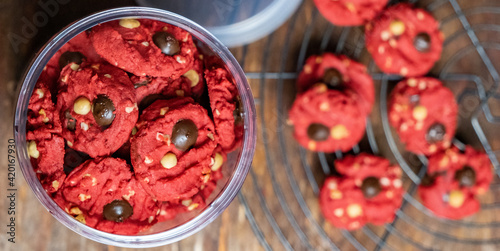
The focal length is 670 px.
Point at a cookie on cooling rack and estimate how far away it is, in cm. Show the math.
Pixel: (362, 192)
Opposite edges: (321, 211), (400, 173)
Apparent size = √((400 - 321)² + (211 - 173)²) = 88 px
Physical size ≈ 4.6 cm
Distance = focal length · physical size / apparent size = 670 · 4.6 / 88 = 35.0 cm
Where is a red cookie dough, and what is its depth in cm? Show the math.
Pixel: (142, 47)
Opposite edges: (90, 35), (193, 59)
Apparent size = √((193 - 90)² + (59 - 35)²) = 106 px
Physical size ≈ 4.7 cm
Distance = focal length · physical size / apparent size = 670 · 4.7 / 106 = 29.7 cm
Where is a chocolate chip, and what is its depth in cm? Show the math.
Pixel: (103, 110)
Opposite edges: (101, 94), (105, 126)
Apparent size = √((105 - 101)² + (126 - 94)²) = 32 px
Physical size ≈ 1.4 cm
Distance = focal length · physical size / apparent size = 670 · 1.4 / 32 = 29.3 cm
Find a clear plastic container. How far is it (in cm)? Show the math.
Pixel: (228, 169)
Opposite edges: (46, 45), (224, 207)
Apparent size = √((224 - 46)² + (207 - 45)²) = 241 px
Physical size ≈ 11.4 cm
Distance = focal length · physical size / apparent size = 670 · 11.4 / 241 = 31.7 cm
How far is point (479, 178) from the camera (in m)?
0.36
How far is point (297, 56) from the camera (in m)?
0.36
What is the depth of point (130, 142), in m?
0.31
